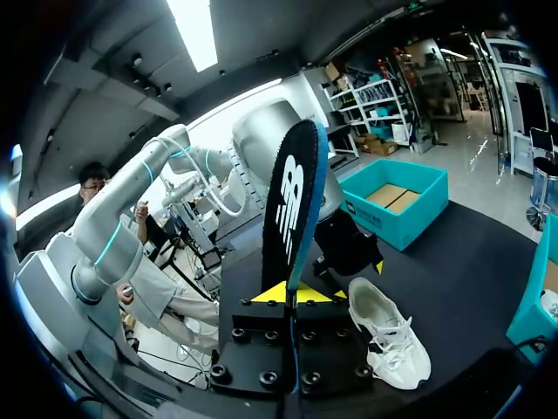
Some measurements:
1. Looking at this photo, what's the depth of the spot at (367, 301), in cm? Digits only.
33.7
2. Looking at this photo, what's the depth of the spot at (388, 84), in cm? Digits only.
226.0
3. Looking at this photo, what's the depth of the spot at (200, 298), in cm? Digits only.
96.3
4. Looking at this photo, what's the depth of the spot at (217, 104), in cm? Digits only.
374.4
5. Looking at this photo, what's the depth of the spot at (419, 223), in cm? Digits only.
46.7
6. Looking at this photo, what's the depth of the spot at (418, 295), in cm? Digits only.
34.4
